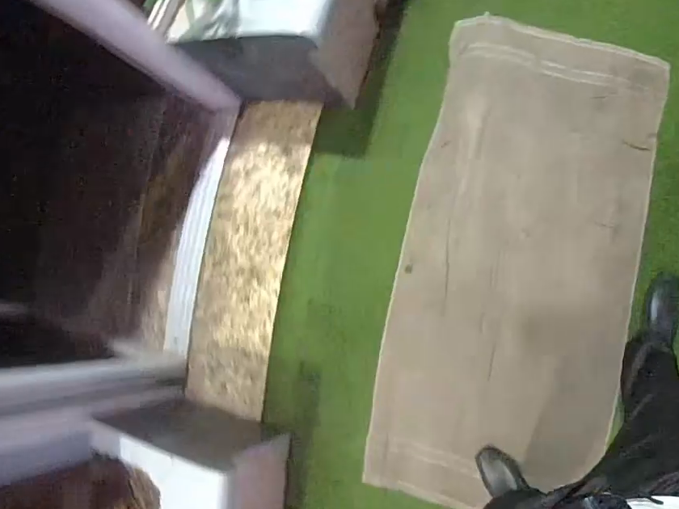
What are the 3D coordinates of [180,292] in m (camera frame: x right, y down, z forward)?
(-0.514, 0.109, 1.543)

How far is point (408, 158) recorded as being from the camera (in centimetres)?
138.2

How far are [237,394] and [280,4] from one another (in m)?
1.07

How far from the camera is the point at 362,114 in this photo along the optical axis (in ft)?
4.72

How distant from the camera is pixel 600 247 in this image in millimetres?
1182

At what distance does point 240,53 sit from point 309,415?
104.8 cm

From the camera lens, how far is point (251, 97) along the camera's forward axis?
147.9cm

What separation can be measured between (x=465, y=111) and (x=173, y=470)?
1.19 meters

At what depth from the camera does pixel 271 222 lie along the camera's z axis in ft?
4.80

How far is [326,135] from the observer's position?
57.28 inches

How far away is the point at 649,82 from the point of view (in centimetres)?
116.3

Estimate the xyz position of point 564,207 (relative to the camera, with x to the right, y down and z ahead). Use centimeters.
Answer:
(59.0, -13.4, 123.3)

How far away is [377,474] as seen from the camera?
4.197 feet

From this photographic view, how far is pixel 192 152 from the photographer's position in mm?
1638

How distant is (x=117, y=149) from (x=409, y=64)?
1.13 m

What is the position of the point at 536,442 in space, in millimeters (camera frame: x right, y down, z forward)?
(490, 484, 1139)
